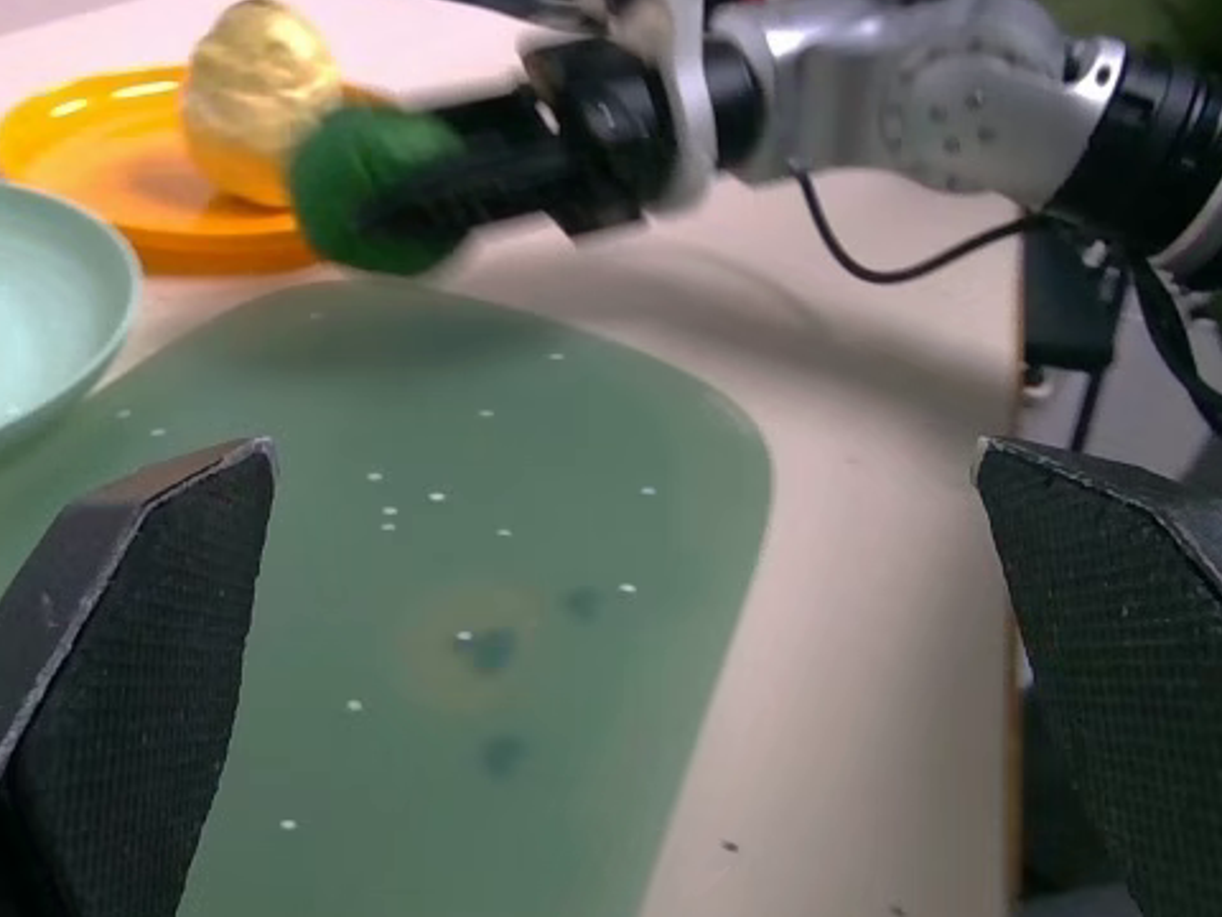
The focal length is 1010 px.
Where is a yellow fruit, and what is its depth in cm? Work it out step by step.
Position in the image: (266, 82)
Opposite edges: (213, 183), (300, 13)
Apparent span = √((300 − 213)² + (183 − 13)²) = 191 px
Actual span ≈ 7.9 cm
Depth = focal length × actual span / apparent span = 1010 × 7.9 / 191 = 41.8 cm
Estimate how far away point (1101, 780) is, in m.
0.081
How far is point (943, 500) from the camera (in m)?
0.328
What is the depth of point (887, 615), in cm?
28.2
